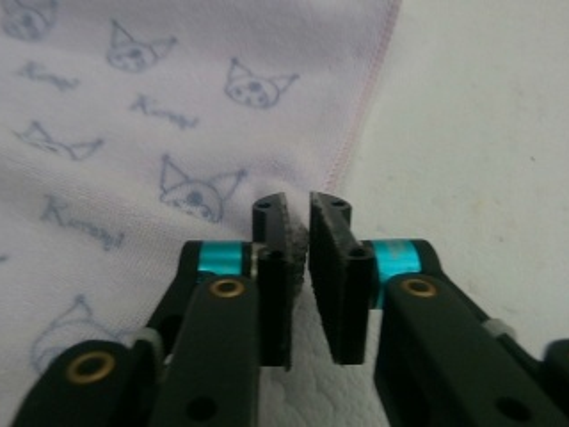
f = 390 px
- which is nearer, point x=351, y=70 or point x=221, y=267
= point x=221, y=267
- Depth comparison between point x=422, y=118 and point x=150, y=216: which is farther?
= point x=422, y=118
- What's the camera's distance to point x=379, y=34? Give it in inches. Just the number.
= 6.8
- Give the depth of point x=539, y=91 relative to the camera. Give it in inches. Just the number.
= 6.6
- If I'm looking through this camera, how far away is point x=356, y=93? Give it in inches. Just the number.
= 6.1
